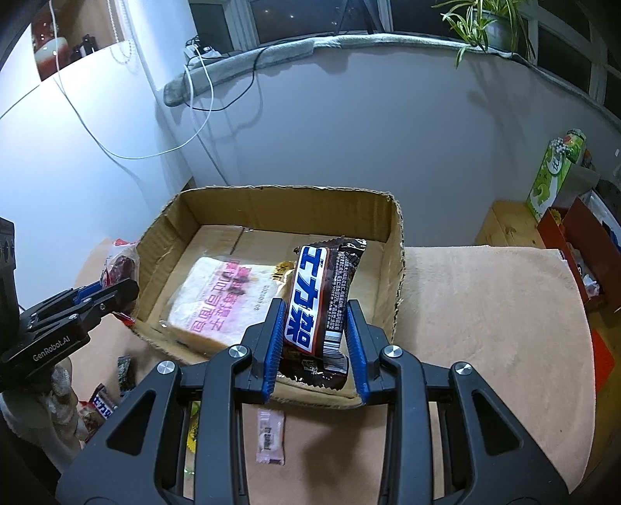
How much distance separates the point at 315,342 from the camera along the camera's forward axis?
0.10 metres

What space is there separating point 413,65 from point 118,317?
2.061 feet

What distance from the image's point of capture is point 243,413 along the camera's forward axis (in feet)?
0.52

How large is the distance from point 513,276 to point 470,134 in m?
0.45

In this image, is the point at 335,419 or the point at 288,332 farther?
the point at 335,419

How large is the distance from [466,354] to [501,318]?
0.177ft

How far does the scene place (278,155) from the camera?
2.014 feet

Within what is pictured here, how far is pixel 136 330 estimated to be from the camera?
157mm

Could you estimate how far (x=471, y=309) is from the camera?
0.595 ft

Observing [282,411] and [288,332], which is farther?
[282,411]

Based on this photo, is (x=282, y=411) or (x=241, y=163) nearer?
(x=282, y=411)

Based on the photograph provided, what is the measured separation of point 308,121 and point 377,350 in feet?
1.84

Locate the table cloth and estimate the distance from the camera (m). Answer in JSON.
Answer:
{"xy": [485, 311], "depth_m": 0.176}

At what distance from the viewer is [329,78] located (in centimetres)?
43.5

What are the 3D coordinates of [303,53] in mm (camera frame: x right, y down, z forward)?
(-19, -410, 392)

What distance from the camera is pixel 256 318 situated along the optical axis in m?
0.17

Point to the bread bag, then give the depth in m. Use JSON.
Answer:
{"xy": [217, 299], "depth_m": 0.182}

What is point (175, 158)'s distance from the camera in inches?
24.40

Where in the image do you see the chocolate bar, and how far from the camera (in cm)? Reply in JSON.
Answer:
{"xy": [318, 299], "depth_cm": 11.2}

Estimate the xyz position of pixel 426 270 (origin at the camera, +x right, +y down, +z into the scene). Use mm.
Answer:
(113, 25, 218)
